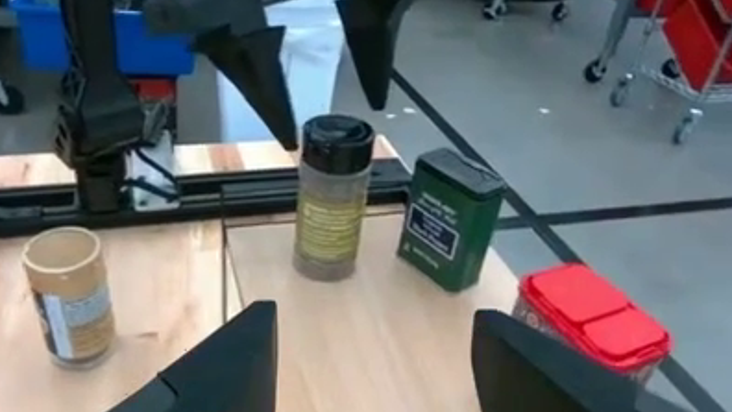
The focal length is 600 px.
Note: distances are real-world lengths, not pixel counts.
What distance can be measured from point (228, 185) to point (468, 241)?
16.68 inches

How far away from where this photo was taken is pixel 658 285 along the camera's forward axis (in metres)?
1.97

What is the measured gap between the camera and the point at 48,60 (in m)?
1.88

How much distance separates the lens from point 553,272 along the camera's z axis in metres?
0.31

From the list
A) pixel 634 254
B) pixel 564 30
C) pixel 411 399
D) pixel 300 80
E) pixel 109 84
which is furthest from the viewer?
pixel 564 30

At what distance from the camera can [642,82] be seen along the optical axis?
3510 millimetres

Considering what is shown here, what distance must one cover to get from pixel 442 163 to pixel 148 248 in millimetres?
380

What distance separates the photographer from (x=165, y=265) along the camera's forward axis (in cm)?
61.8

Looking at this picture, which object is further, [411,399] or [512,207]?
[512,207]

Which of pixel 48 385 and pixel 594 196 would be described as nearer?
pixel 48 385

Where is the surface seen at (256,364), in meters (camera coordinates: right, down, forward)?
(-0.015, 0.022, 0.081)

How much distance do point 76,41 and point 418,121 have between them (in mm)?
2284

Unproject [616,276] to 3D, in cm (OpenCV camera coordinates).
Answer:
(80.1, 22.8, 197.8)

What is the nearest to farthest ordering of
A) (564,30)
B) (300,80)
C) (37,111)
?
(300,80)
(37,111)
(564,30)

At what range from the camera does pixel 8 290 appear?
0.56 m

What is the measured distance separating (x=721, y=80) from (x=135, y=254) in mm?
2922

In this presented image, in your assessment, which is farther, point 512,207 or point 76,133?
point 512,207

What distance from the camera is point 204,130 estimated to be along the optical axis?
2258 mm

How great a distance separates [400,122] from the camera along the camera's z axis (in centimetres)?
270.9

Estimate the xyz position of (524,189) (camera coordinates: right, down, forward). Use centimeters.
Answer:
(60.3, -6.2, 236.2)

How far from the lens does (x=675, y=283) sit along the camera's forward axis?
6.535 feet

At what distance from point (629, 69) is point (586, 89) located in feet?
0.74

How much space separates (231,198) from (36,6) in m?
1.51
